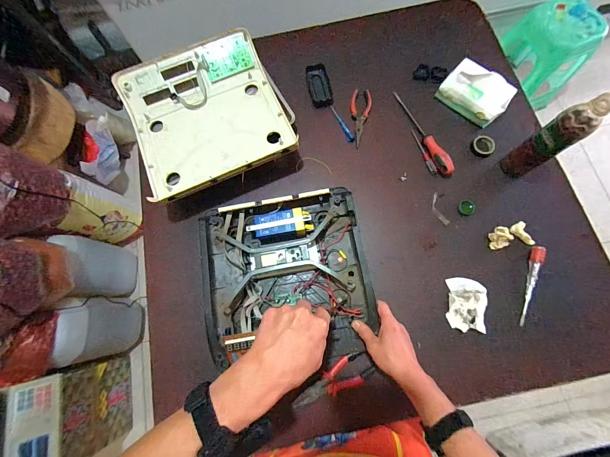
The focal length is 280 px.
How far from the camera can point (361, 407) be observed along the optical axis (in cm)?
51.9

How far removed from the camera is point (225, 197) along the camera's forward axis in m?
0.656

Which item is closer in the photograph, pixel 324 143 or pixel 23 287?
pixel 324 143

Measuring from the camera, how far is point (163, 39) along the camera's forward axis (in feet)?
3.563

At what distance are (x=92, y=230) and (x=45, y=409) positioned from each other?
634 millimetres

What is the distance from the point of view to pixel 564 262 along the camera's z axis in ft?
1.873

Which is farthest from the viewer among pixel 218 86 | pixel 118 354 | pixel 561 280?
pixel 118 354

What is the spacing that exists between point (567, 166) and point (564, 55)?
58.4 cm

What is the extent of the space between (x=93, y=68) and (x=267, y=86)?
4.738ft

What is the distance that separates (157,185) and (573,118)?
79.2 cm

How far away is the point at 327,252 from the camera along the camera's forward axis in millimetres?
568

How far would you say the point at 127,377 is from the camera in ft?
3.931

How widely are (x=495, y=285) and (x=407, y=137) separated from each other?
14.81 inches

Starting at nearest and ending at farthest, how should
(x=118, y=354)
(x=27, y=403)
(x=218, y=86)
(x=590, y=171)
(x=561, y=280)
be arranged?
1. (x=561, y=280)
2. (x=218, y=86)
3. (x=27, y=403)
4. (x=118, y=354)
5. (x=590, y=171)

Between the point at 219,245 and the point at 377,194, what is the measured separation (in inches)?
14.37

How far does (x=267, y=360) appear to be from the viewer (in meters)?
0.308

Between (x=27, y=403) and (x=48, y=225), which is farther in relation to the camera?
(x=48, y=225)

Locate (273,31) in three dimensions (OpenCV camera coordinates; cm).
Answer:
(-13.1, -82.1, 115.2)

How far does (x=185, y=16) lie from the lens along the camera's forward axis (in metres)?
1.052

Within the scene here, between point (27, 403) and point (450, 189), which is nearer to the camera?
point (450, 189)

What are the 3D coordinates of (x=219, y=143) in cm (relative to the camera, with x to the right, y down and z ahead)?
(-20.0, -19.9, 64.9)

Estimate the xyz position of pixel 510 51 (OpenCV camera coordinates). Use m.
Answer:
(1.072, -0.922, 1.442)

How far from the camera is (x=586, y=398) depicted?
3.913ft
